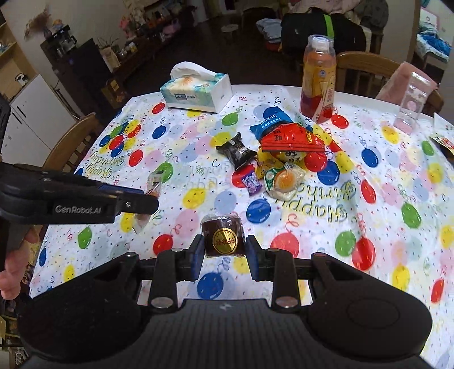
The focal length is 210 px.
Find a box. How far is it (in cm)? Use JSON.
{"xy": [191, 92], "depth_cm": 44.7}
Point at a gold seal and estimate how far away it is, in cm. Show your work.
Position in the image: (224, 238)
Opposite edges: (225, 227), (225, 254)
Size in the image = 254 − 227 = 27 px
Real size ≈ 1.8 cm
Distance from the camera = focal length × real size / size in the image = 210 × 1.8 / 27 = 14.0 cm
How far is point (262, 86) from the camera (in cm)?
50.6
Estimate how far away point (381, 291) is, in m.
0.05
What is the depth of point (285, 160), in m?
0.33
